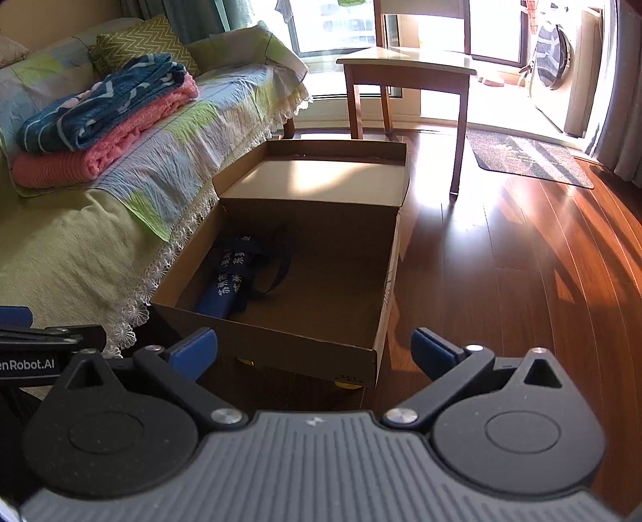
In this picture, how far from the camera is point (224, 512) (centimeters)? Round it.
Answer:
Point (224, 512) sits about 3cm away.
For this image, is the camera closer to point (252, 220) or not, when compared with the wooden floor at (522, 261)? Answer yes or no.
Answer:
yes
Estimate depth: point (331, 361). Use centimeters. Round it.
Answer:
Somewhere near 34cm.
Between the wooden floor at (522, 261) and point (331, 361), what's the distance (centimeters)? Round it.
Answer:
64cm or so.
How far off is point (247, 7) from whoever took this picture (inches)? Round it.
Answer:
Estimated at 40in.
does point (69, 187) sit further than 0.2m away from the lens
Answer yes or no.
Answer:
yes
